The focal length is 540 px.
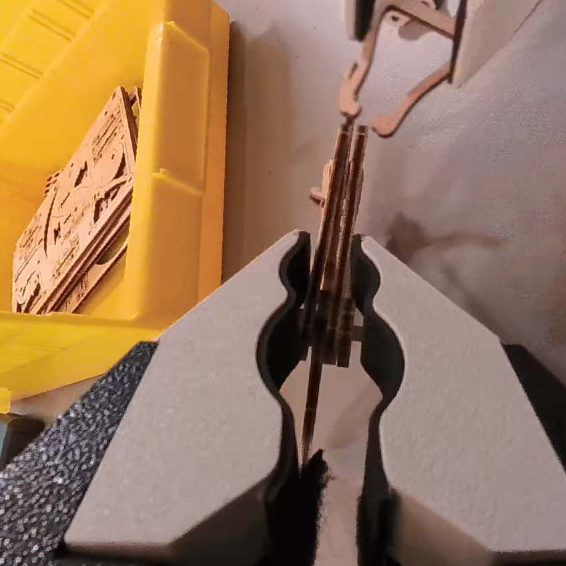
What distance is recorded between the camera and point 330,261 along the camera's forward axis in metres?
0.135

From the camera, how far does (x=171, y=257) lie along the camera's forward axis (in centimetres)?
21.4

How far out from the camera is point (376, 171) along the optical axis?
7.85 inches

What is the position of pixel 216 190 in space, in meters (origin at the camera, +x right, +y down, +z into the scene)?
(-0.030, -0.044, 0.264)

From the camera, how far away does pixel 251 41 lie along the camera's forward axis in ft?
0.947

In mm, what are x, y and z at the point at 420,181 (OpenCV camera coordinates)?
(49, -35, 183)

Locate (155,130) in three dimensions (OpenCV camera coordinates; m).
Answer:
(-0.050, -0.062, 0.227)

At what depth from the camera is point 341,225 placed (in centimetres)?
13.8

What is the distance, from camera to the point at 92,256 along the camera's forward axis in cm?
33.4

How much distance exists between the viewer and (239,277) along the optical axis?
0.380 feet

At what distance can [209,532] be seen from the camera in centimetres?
6.6

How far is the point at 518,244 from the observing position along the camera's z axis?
0.151 metres
